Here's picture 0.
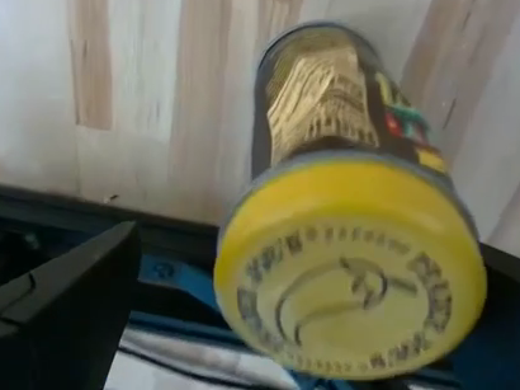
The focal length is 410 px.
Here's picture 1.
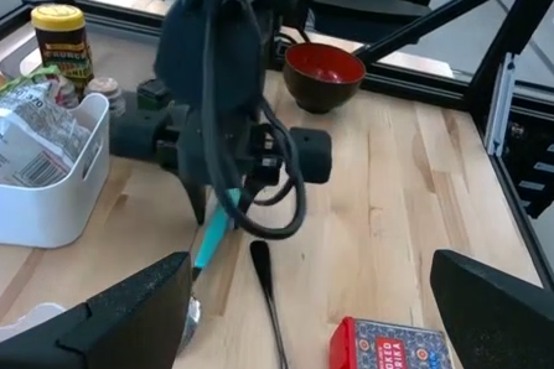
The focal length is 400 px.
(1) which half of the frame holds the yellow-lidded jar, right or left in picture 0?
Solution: right
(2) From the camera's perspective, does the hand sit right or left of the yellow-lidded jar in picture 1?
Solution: right
